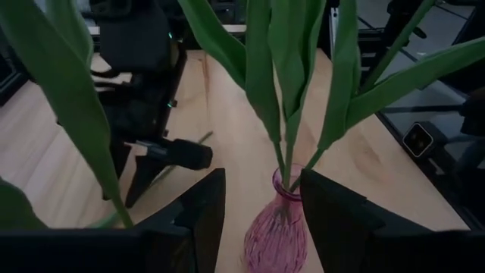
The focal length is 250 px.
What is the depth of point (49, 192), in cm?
33.8
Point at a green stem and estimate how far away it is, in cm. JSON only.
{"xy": [275, 143], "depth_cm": 16.5}
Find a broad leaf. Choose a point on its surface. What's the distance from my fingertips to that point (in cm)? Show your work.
Where the fingertips would meet: pixel (266, 181), depth ≈ 11.0 cm
Broad leaf: pixel (216, 41), depth ≈ 12.5 cm
Ahead = object depth - fingertip depth = 12.5 - 11.0 = 1.5 cm
Right of the fingertips ≈ -2.4 cm
Down from the fingertips ≈ -6.9 cm
Straight-line distance = √(ahead² + right² + down²) = √(1.5² + (-2.4)² + (-6.9)²) = 7.5 cm
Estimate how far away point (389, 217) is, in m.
0.07
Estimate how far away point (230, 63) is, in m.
0.13
